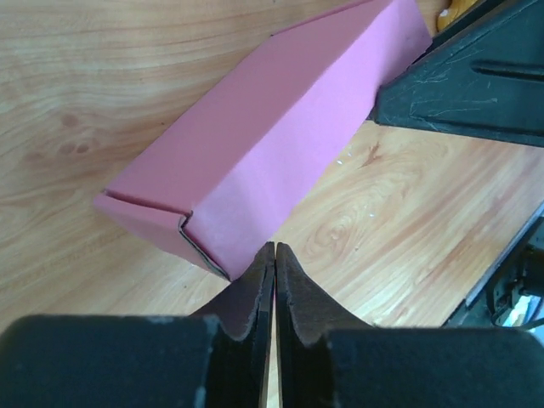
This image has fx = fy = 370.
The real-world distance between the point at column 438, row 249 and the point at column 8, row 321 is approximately 32.9 cm.
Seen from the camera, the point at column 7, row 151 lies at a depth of 13.1 cm.
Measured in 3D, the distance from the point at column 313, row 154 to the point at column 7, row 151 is 10.8 cm.
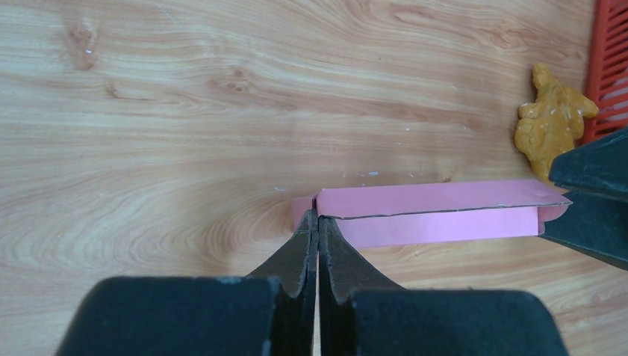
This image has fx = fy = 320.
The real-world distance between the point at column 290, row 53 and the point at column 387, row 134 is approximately 10.1 cm.
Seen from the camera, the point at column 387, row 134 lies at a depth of 26.8 cm.
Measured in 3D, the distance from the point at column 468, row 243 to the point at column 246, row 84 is 23.2 cm.
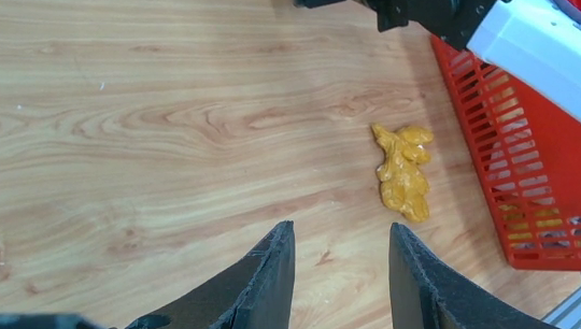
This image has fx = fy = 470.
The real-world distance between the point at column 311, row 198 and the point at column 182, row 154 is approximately 14.2 cm.
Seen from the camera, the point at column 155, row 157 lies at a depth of 42.6 cm.
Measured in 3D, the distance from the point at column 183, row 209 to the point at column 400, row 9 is 25.2 cm.
